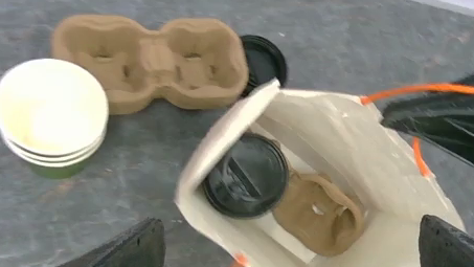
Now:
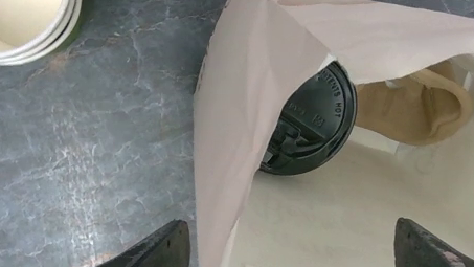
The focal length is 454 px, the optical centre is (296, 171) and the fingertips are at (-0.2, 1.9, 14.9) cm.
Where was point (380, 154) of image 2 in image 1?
[300, 261]
